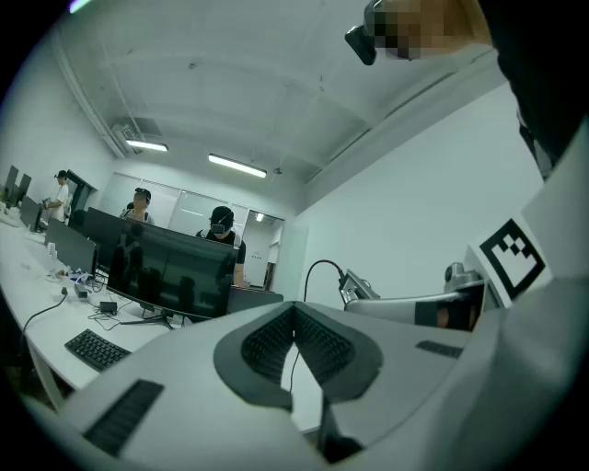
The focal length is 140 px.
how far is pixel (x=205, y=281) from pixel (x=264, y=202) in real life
276.7 cm
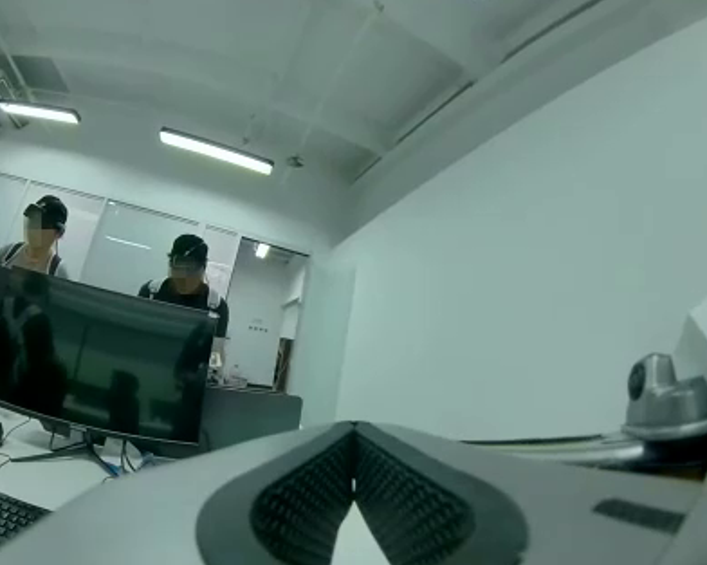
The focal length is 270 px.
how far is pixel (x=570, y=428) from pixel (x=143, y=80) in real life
431.3 cm
